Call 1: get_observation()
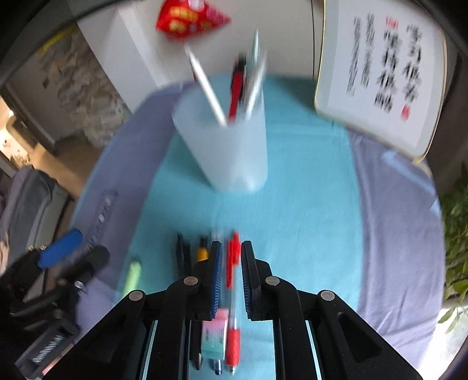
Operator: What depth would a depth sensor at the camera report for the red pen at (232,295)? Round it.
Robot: About 0.14 meters.
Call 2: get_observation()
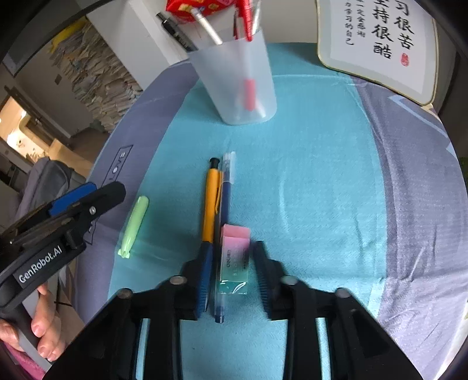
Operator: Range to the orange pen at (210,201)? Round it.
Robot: About 0.15 meters.
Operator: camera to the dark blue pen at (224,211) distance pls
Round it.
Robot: About 0.14 meters.
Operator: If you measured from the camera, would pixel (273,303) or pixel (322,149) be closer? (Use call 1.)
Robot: Pixel (273,303).
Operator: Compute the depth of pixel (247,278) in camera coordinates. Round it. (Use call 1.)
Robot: About 0.08 meters.
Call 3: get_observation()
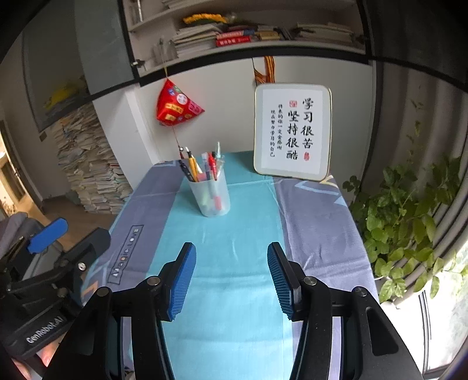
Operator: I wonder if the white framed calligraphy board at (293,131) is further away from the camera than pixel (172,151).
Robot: No.
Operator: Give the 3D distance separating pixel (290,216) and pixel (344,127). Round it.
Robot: About 0.60 meters.
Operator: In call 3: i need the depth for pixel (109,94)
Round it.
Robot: About 0.58 meters.
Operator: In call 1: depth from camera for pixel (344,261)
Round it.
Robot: About 0.14 meters.
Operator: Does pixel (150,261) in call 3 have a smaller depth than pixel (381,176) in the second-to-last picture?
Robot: No.
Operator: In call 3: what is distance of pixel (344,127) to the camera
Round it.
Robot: About 0.65 meters.
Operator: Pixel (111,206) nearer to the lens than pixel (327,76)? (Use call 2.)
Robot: Yes.
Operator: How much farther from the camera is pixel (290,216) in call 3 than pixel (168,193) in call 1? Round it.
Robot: 0.14 meters.
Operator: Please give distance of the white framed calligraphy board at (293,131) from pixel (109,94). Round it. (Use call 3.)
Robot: About 0.80 meters.
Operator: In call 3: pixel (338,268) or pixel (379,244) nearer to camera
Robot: Pixel (338,268).
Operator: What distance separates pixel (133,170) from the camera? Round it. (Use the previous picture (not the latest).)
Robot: About 0.21 meters.
